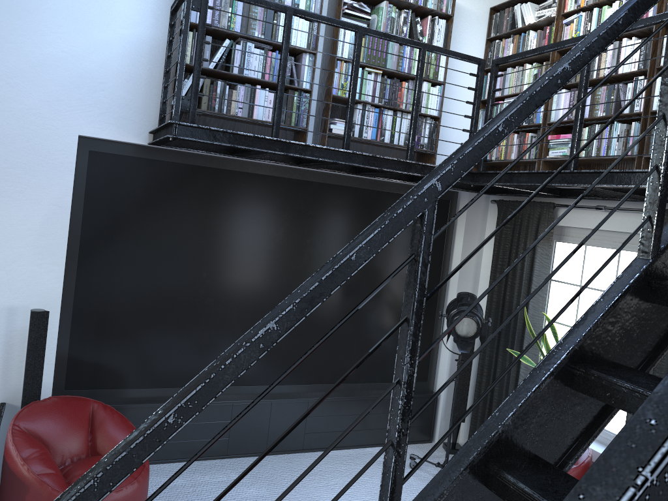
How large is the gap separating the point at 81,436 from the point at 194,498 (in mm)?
943

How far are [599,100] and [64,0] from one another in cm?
381

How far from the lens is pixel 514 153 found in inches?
194

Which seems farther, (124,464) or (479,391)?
(479,391)

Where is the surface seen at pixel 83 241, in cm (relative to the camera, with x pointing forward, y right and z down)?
(420, -182, 10)

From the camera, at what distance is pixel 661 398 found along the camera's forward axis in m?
0.37

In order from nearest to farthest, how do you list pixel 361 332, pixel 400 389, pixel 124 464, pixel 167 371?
pixel 124 464 < pixel 400 389 < pixel 167 371 < pixel 361 332

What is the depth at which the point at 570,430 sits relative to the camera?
3.68 feet

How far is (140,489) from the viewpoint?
3464 mm

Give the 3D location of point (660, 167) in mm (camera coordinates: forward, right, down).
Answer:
(1159, 654, -119)

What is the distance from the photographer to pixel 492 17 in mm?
5385

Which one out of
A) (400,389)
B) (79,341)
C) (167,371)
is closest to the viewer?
(400,389)

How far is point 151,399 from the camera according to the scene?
449 centimetres

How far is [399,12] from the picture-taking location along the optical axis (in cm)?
470

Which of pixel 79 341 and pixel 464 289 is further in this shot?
pixel 464 289

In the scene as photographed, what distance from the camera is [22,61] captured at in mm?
3851

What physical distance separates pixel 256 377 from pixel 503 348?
2.14m

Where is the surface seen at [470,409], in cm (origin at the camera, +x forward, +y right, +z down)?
(102, 24, 32)

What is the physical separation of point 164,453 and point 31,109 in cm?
272

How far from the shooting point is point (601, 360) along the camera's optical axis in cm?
114

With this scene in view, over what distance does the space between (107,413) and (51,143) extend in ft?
6.11

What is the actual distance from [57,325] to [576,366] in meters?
3.85

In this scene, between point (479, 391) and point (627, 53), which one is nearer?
point (627, 53)
